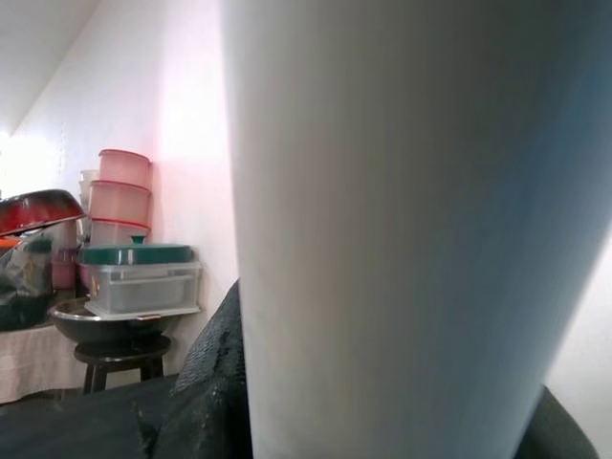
Query: From where the camera sits, does the spot at column 24, row 366 lie nearer than the spot at column 480, row 235?
Result: no
Query: Tell me the distance from the viewpoint to the spot at column 297, row 126. Report lengths in millimetres. No need to be exact.
Result: 87 mm
Query: Can you estimate how far the spot at column 480, row 235 is from the spot at column 297, row 126 (millimetres)? No need to be exact.
Result: 45 mm
Query: How far apart, point to point, are the spot at column 451, row 202 and the spot at column 24, row 366 (millimetres)? No need to be exact.
Result: 1400 mm
Query: Distance from camera to the spot at column 548, row 175: does it exceed 60 mm?
Result: yes
Query: Report the depth value at the spot at column 412, row 371. Report lengths in millimetres. No need to be exact.
Result: 75 mm
Query: Looking at this photo, what's the depth of the spot at column 451, row 202 (millimetres)? No need to be exact.
Result: 73 mm
Query: What's the z-distance of the spot at column 410, row 254 from the camera (millimetres)? No need to be exact.
Result: 73 mm
